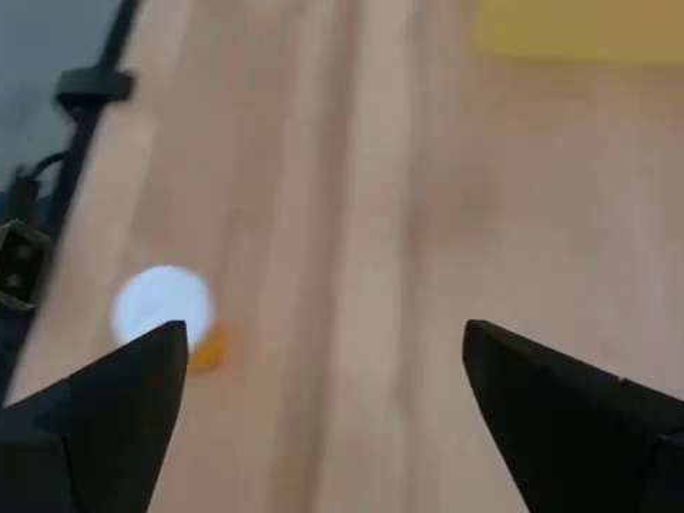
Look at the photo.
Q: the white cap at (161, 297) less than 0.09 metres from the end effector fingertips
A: no
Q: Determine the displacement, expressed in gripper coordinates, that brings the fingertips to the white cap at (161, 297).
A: left: 0.066 metres / down: 0.037 metres / forward: 0.098 metres
